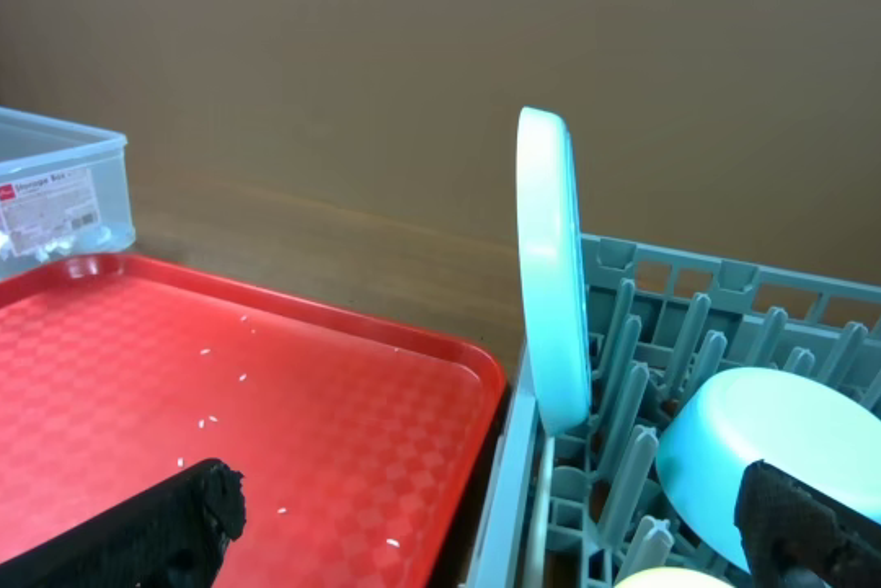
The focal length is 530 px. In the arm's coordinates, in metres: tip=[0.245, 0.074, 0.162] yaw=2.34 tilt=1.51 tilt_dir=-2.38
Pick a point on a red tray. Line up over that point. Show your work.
Red tray: at (152, 365)
Where the gripper would land: below the image
Error right in the image ≈ -0.217 m
Error up in the image ≈ 0.236 m
Image right, in the arm's axes = (cos(yaw), sin(yaw)) = (cos(2.34), sin(2.34)) = (-0.696, 0.718)
Image up, in the arm's axes = (-sin(yaw), cos(yaw)) = (-0.718, -0.696)
Move = error right · image right + error up · image up = -0.217 · (-0.696, 0.718) + 0.236 · (-0.718, -0.696) = (-0.018, -0.320) m
Goal = tip + move = (0.245, 0.074) + (-0.018, -0.320) = (0.227, -0.246) m
Distance to move = √((-0.018)² + (-0.320)²) = 0.321 m
Lined up before the move (within 0.02 m)? 0.321 ≥ 0.02, so no
